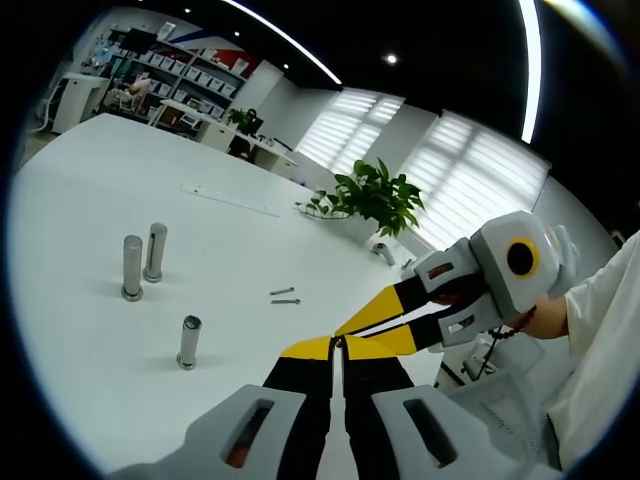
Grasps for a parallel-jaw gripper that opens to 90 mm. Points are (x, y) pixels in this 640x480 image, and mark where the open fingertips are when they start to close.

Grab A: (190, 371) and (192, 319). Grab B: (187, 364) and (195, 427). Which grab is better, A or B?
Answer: A

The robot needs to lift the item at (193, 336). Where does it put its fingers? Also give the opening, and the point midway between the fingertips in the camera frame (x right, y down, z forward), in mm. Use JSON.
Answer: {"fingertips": [[163, 337], [214, 349]], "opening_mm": 44, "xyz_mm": [-112, 77, 120]}

